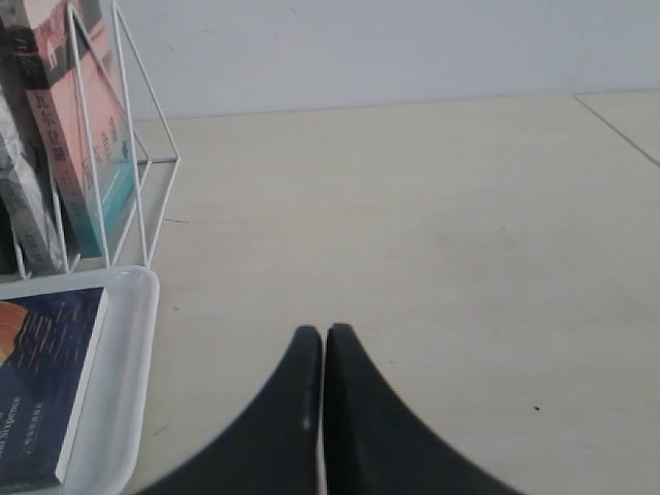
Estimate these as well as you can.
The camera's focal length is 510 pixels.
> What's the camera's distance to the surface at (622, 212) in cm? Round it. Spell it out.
forty-five centimetres
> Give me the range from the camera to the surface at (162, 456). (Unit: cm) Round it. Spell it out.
twenty-nine centimetres
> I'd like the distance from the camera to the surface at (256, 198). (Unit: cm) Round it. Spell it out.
fifty centimetres
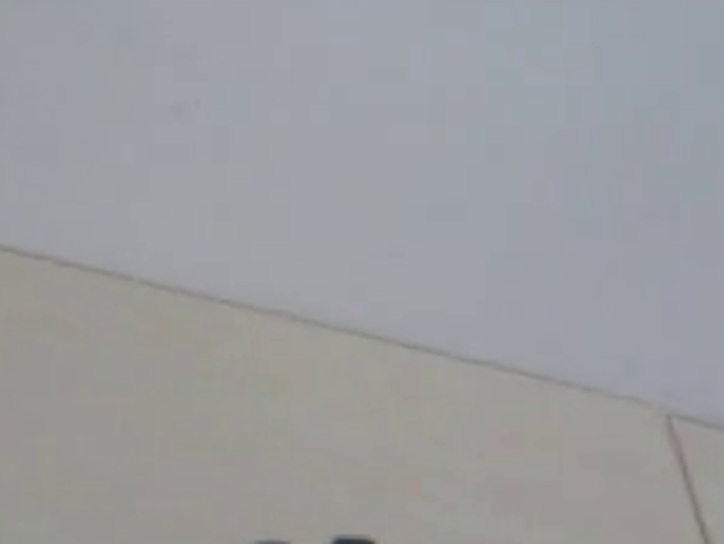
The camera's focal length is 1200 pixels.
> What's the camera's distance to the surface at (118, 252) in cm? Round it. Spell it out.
sixty-six centimetres
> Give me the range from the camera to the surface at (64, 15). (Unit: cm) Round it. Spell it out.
fifty-six centimetres
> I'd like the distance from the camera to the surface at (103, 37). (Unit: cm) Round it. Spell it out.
fifty-seven centimetres
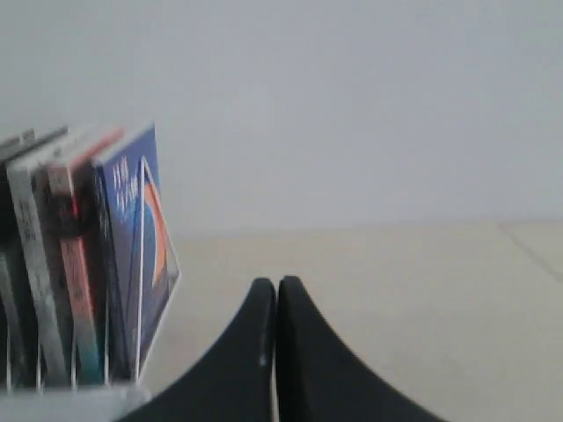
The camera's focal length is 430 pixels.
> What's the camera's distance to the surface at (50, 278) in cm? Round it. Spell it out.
thirty-nine centimetres
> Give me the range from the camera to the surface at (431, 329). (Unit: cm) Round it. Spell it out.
forty-eight centimetres
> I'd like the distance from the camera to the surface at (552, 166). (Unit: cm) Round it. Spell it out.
sixty-eight centimetres
